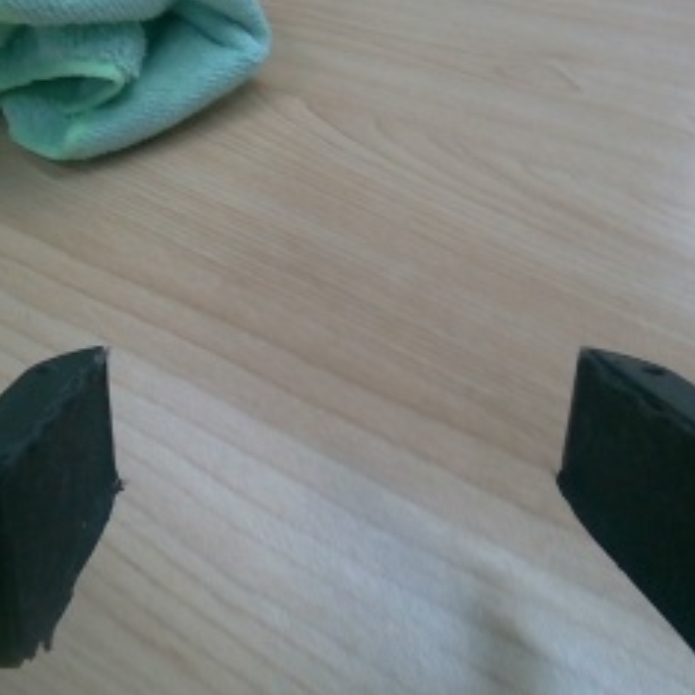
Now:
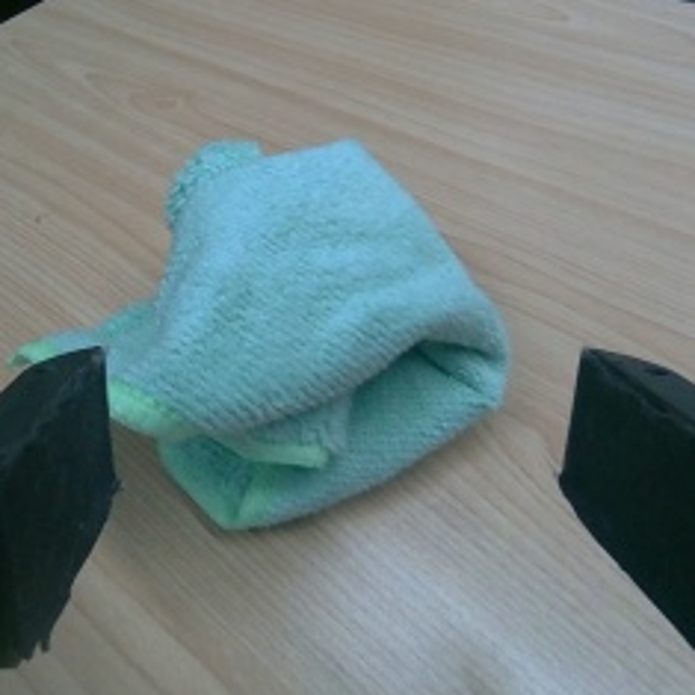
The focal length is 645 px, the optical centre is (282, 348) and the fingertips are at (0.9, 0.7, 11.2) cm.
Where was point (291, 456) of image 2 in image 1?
[93, 70]
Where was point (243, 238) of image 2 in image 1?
out of view
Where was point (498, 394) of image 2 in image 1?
[260, 53]
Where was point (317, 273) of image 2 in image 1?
out of view
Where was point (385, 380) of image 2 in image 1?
[165, 38]
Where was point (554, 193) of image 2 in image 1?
out of view
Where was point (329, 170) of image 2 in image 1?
out of view
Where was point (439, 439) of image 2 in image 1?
[216, 84]
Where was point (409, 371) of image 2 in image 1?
[181, 34]
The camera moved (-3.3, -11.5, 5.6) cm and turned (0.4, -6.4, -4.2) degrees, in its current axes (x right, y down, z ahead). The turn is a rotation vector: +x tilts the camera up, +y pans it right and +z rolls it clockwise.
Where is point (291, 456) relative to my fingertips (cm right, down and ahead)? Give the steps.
Match in image 1: (93, 70)
Lens distortion: small
Corrected for the turn = (93, 70) rotated by (-0.4, 6.4, 4.2) degrees = (189, 72)
Shift in y = 72 − 456 = -384 px
Pixels from centre = 72 − 348 = -276 px
Depth = (focal length × move down − pixels from centre × move ahead) ÷ shift = (645 × (-11.5) − (-276) × 5.6) ÷ (-384) = (-7417.5 − (-1545.6)) ÷ (-384) = -5871.9 ÷ (-384) = 15.3 cm
Right of the camera = (x − centre x) × depth ÷ focal length = (291 − 282) × 15.3 ÷ 645 = 0.2 cm
Down from the camera = (y − centre y) × depth ÷ focal length = (456 − 348) × 15.3 ÷ 645 = 2.6 cm
Offset = (right, down, depth) − fingertips = (0.2, 2.6, 15.3) − (0.9, 0.7, 11.2) = (-0.7, 1.9, 4.1) cm
Between the fingers? no
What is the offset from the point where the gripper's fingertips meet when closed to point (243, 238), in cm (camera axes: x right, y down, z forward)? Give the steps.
Match in image 1: out of view, so can't triangulate
Depth by eye ≈ 14.3 cm
Right of the camera = (x − centre x) × depth ÷ focal length = (243 − 282) × 14.3 ÷ 645 = -0.9 cm
Down from the camera = (y − centre y) × depth ÷ focal length = (238 − 348) × 14.3 ÷ 645 = -2.4 cm
Offset = (right, down, depth) − fingertips = (-0.9, -2.4, 14.3) − (0.9, 0.7, 11.2) = (-1.8, -3.1, 3.1) cm
Between the fingers? no
